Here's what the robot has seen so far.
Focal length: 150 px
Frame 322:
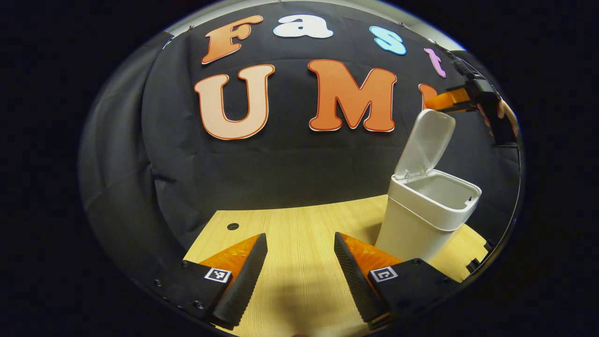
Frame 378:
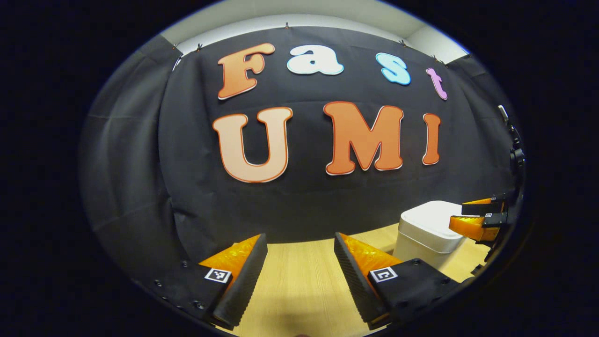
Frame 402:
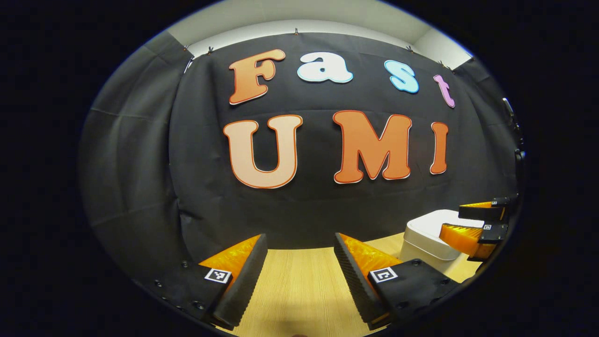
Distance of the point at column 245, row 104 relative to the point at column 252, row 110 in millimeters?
56 millimetres
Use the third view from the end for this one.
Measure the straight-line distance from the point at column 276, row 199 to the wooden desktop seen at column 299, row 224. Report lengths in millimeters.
157 millimetres
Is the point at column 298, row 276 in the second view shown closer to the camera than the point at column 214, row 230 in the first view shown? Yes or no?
yes
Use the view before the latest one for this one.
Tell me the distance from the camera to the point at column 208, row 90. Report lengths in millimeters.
513 millimetres
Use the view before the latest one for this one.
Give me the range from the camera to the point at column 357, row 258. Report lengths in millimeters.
86 millimetres
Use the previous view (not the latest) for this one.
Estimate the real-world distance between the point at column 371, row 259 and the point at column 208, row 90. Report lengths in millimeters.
808 millimetres
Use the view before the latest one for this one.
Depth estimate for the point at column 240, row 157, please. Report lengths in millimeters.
552 millimetres
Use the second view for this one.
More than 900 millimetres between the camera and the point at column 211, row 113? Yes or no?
no
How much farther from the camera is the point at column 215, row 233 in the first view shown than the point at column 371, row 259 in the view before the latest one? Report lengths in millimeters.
396 millimetres
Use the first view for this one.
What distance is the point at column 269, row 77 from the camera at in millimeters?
429 millimetres
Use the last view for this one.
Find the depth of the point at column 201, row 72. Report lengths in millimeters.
502 millimetres
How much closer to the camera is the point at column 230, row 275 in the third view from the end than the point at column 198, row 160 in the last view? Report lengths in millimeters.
443 millimetres
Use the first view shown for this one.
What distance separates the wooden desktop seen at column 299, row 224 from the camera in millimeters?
547 millimetres
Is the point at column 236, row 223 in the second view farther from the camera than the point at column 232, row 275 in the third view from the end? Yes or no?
yes
